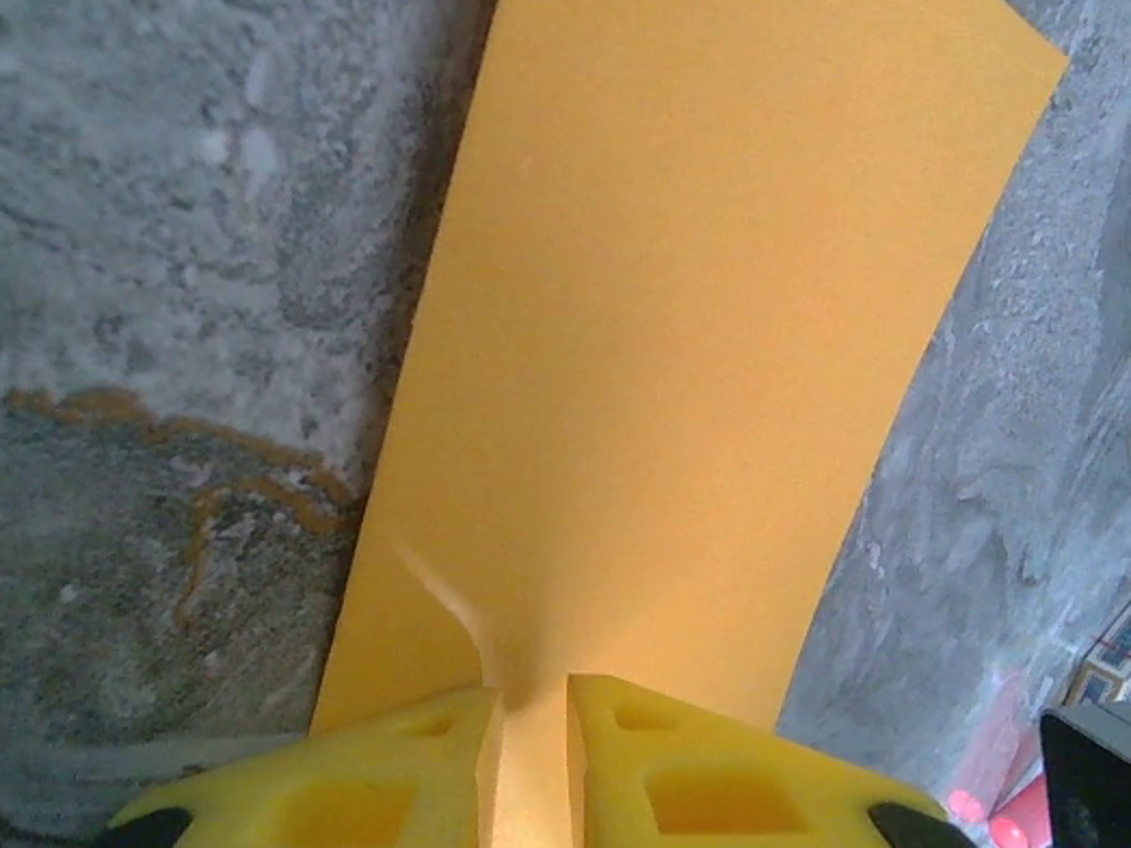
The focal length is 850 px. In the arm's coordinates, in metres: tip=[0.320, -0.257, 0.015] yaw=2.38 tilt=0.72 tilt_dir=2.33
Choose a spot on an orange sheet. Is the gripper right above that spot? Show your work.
Orange sheet: at (755, 109)
Spot straight below the gripper: (512, 714)
Gap right in the picture ≈ 0.031 m
Gap up in the picture ≈ 0.062 m
Picture right, in the arm's axes = (cos(yaw), sin(yaw)) = (cos(2.38), sin(2.38)) = (-0.724, 0.690)
Picture up, in the arm's axes = (-sin(yaw), cos(yaw)) = (-0.690, -0.724)
Move = gap right × picture right + gap up × picture up = 0.031 × (-0.724, 0.690) + 0.062 × (-0.690, -0.724) = (-0.065, -0.023) m
Target = tip + move = (0.320, -0.257) + (-0.065, -0.023) = (0.255, -0.280) m
Length of the move = √((-0.065)² + (-0.023)²) = 0.069 m
Lined up (within 0.02 m)? 0.069 ≥ 0.02, so no
